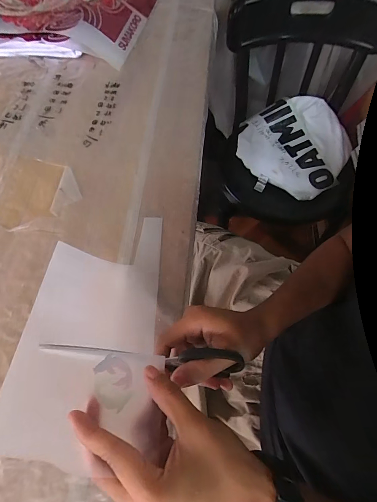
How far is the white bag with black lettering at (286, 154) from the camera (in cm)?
83.5
